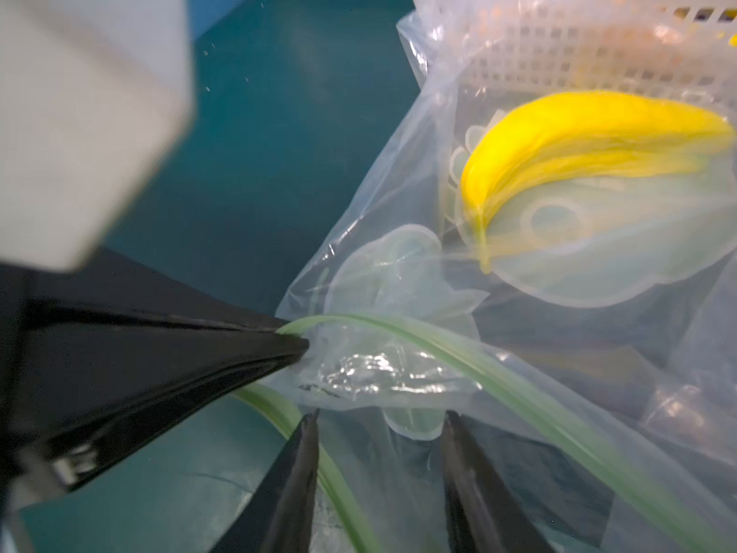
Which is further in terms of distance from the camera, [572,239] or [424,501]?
[572,239]

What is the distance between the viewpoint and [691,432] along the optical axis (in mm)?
147

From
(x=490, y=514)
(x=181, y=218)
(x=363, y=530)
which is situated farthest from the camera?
(x=181, y=218)

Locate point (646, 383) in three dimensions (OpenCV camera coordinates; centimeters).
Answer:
(14.4, 5.1, 16.1)

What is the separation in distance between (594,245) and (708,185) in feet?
0.26

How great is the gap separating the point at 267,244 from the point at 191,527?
0.588ft

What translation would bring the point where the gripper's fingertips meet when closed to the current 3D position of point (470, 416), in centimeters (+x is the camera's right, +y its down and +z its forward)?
(5.3, 2.3, 7.3)

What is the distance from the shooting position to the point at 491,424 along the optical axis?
0.17 m

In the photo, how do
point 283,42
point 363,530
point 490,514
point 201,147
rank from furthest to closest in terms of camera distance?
point 283,42
point 201,147
point 363,530
point 490,514

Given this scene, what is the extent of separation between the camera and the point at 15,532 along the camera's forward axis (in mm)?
198

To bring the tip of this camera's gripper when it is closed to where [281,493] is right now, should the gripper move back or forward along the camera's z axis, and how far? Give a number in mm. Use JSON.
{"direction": "back", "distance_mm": 29}

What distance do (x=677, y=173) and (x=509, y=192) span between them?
10.6cm

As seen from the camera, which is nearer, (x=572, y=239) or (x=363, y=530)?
(x=363, y=530)

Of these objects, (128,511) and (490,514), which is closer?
(490,514)

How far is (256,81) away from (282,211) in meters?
0.24

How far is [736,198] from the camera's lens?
7.34 inches

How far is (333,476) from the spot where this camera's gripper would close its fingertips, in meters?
0.10

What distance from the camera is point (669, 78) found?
0.643 ft

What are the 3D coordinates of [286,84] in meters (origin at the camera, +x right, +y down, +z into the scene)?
(-0.106, -0.232, 0.392)

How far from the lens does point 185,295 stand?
8.9 cm

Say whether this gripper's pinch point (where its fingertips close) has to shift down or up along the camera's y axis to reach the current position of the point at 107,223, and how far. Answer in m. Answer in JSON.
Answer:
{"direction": "up", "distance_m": 0.055}

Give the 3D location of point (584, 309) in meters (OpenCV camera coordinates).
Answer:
(0.129, 0.018, 0.184)

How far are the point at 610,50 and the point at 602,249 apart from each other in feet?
0.41

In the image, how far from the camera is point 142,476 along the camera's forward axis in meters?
0.20

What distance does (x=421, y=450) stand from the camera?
17.2cm

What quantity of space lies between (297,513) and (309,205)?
235mm

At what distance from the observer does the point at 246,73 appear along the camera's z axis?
1.428ft
